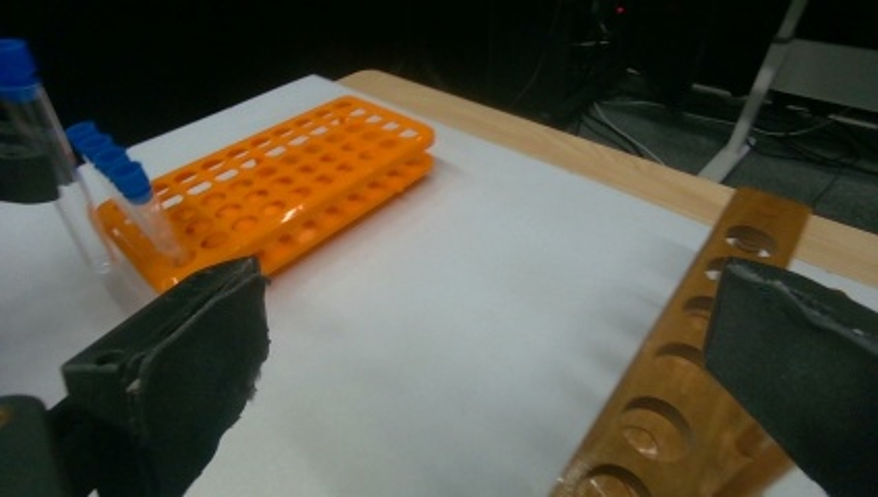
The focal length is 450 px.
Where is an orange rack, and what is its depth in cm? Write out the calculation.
Position in the image: (257, 201)
Endpoints: (131, 262), (430, 129)
Apparent span = sqrt((430 - 131)^2 + (262 - 129)^2) = 327 px
True span ≈ 24.1 cm
Distance from the camera = focal length * true span / apparent span = 450 * 24.1 / 327 = 33.2 cm
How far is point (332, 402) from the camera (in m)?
0.255
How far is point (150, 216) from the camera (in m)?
0.249
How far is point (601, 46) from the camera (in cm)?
172.0
